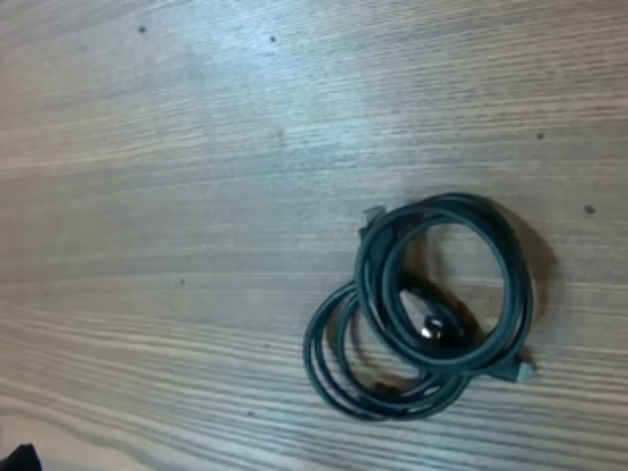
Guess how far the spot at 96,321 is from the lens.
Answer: 54.3 centimeters
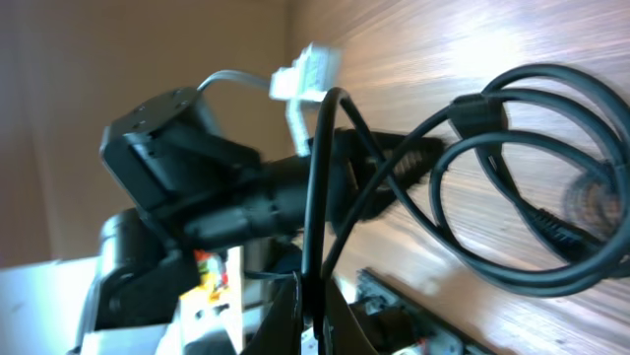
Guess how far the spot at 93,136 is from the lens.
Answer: 73.7 centimeters
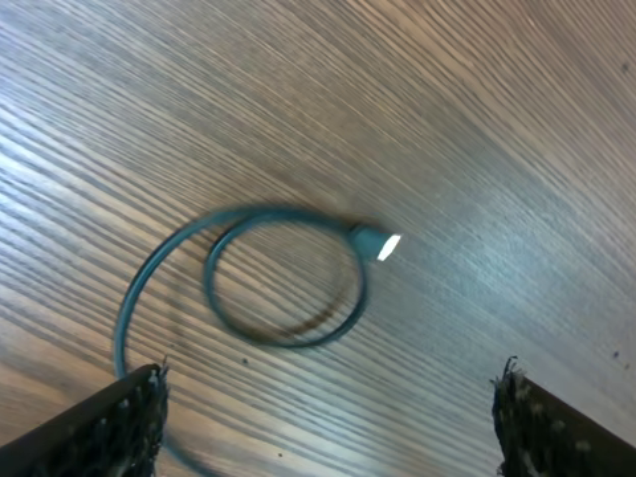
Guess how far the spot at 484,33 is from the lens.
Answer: 19.8 centimeters
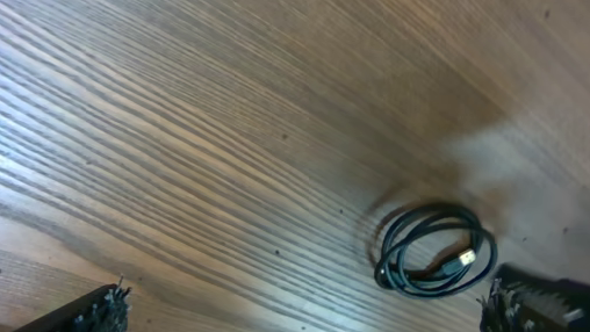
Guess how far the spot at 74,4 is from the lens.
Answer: 21.1 centimeters
